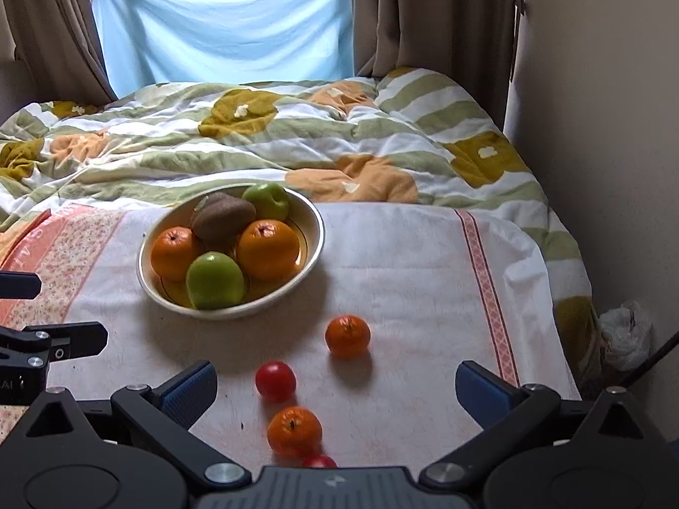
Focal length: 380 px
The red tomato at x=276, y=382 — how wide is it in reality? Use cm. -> 3.2 cm
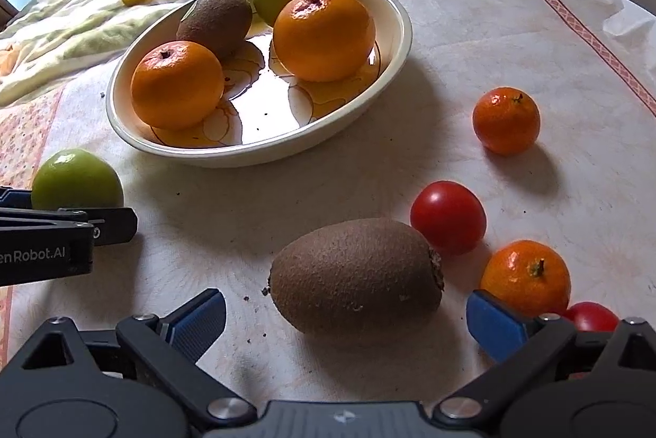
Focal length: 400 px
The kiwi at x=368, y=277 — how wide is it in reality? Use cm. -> 4.3 cm
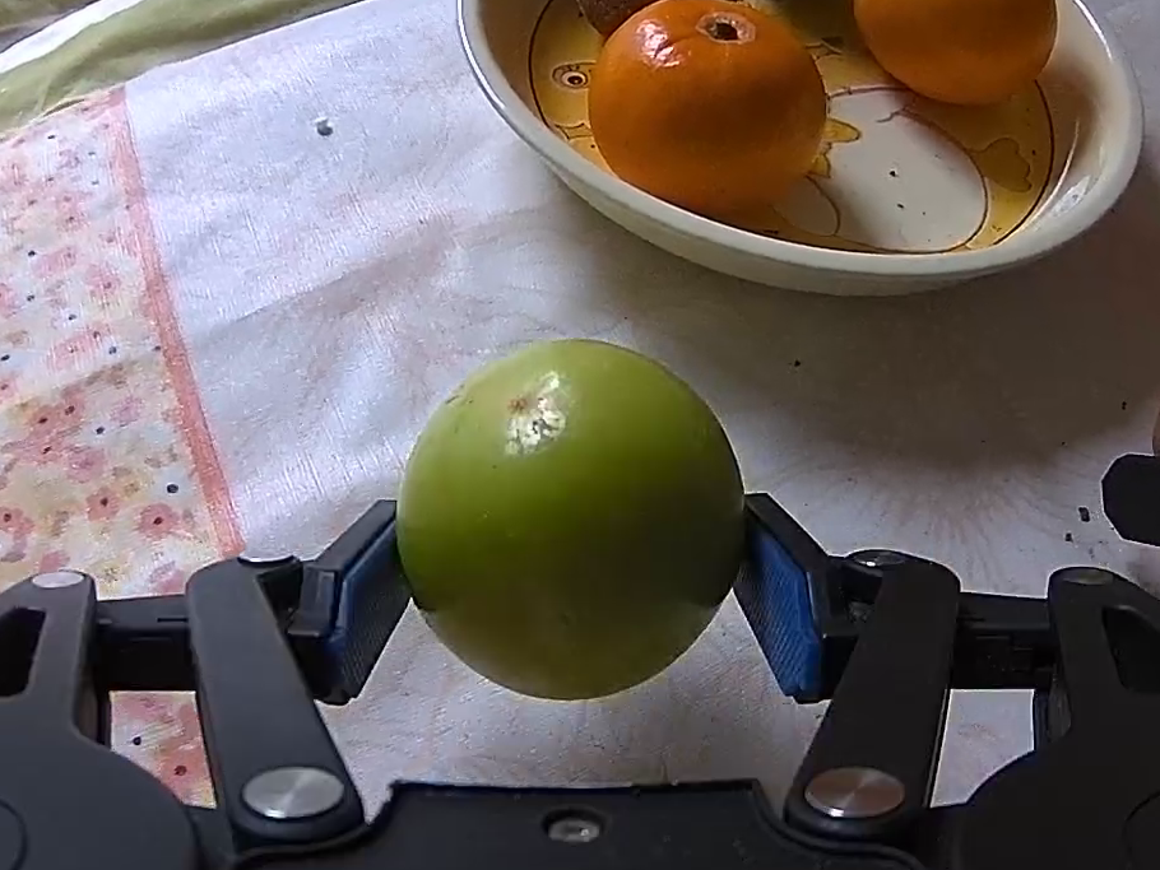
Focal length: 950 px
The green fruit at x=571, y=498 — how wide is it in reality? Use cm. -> 4.6 cm
